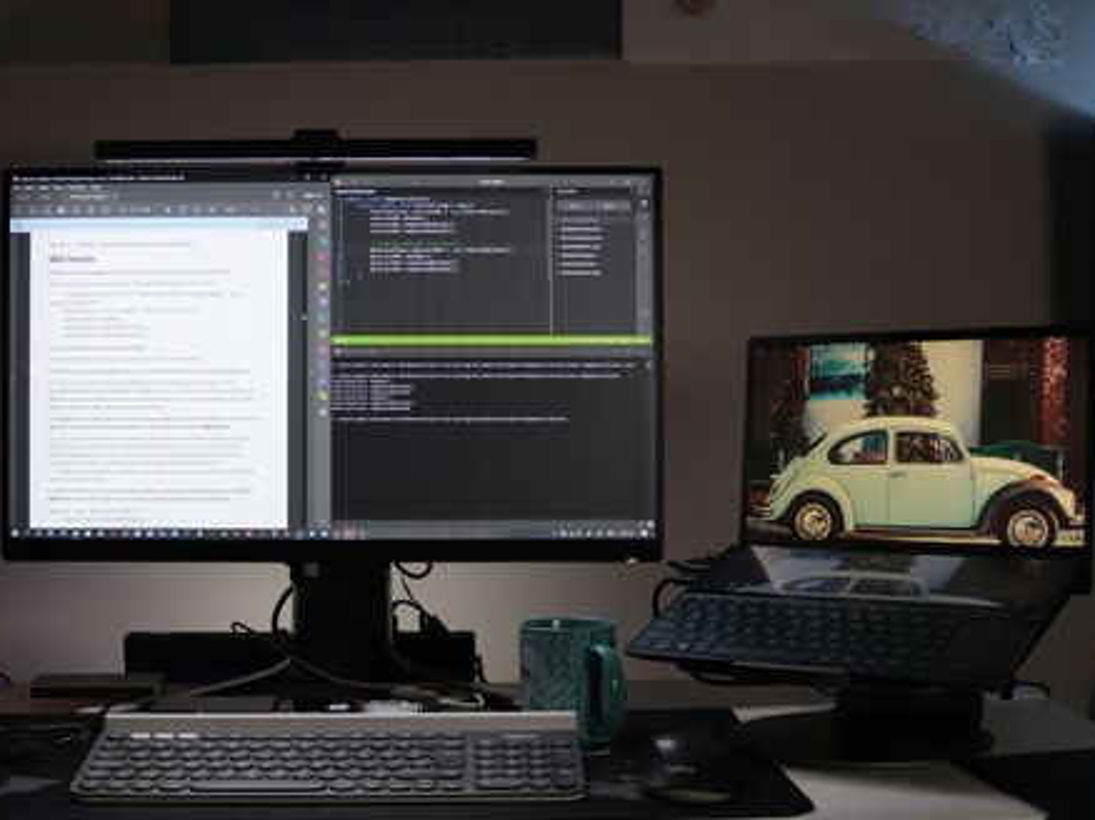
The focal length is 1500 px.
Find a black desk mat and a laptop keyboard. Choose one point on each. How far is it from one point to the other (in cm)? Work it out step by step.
Black desk mat: pixel (48, 761), depth: about 120.4 cm
Laptop keyboard: pixel (798, 633), depth: about 123.7 cm
Offset in the image plane: about 61.7 cm
Depth offset = 123.7 - 120.4 = 3.3 cm
Total distance = sqrt(offset in the image plane^2 + depth offset^2) = sqrt(61.7^2 + 3.3^2) = 61.8 cm
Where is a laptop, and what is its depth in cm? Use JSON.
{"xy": [896, 513], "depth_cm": 128.2}
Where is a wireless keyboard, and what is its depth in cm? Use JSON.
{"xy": [336, 761], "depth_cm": 111.6}
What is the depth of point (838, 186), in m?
1.731
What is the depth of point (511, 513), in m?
1.373
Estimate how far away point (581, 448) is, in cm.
137.2
